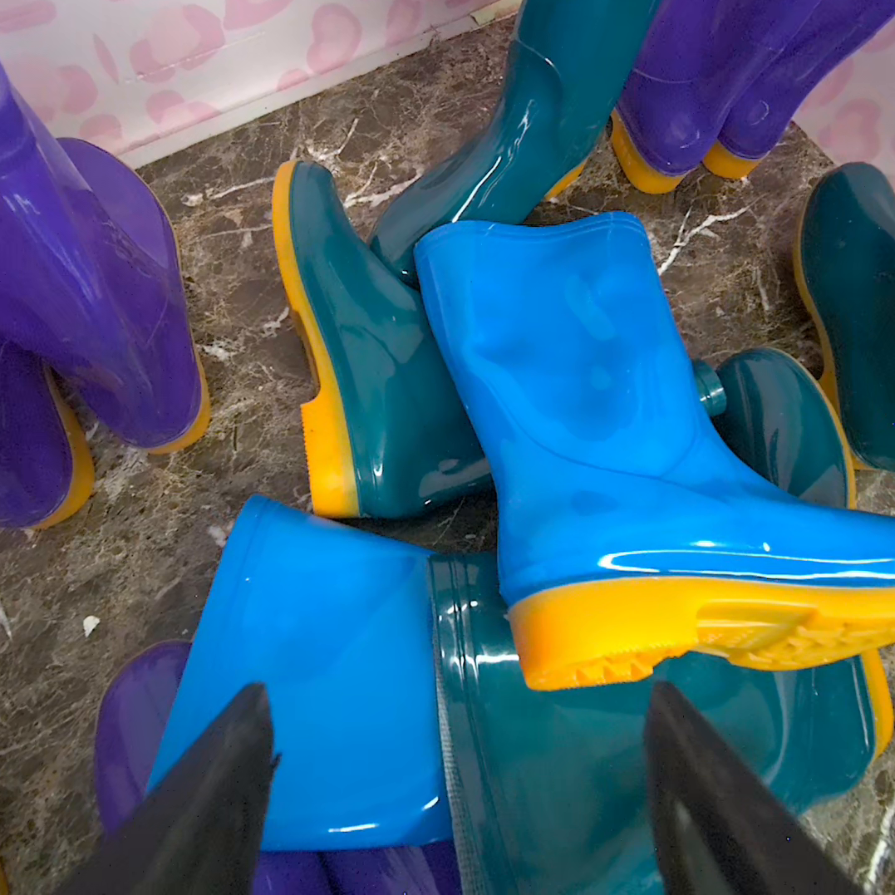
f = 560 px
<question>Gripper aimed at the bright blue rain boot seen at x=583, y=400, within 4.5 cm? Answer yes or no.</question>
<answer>No.</answer>
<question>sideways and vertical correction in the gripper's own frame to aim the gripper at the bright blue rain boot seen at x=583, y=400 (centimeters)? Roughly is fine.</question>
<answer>Right 7 cm; down 5 cm.</answer>
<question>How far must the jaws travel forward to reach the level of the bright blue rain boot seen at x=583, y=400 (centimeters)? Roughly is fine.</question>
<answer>~20 cm.</answer>
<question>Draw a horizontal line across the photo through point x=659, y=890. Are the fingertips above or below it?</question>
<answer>Above.</answer>
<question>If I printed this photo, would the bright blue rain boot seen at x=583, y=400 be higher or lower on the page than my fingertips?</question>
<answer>Higher.</answer>
